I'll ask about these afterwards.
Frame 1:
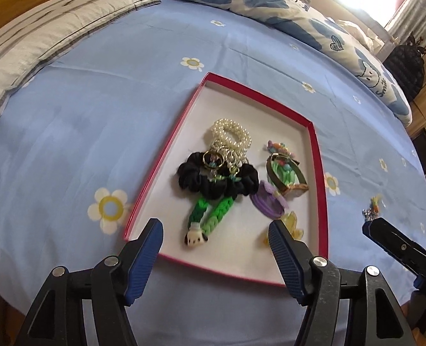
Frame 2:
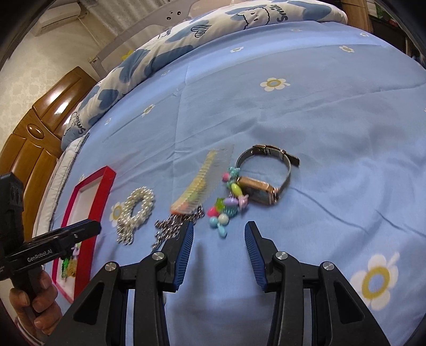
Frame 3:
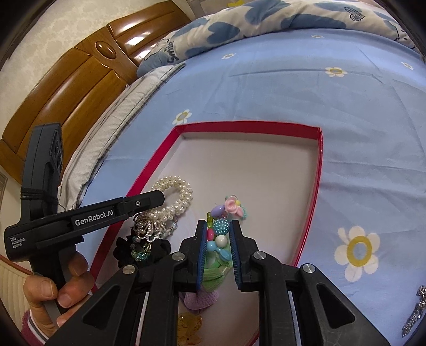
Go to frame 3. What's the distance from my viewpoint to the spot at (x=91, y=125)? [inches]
25.2
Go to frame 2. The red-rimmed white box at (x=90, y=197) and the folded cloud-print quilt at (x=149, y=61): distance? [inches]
26.9
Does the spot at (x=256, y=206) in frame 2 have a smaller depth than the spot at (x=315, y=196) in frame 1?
yes
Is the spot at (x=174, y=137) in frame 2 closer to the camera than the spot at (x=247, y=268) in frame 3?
no
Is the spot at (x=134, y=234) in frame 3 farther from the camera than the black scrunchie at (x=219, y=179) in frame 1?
no
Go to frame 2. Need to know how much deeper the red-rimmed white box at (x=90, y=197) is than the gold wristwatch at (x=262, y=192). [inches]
7.1
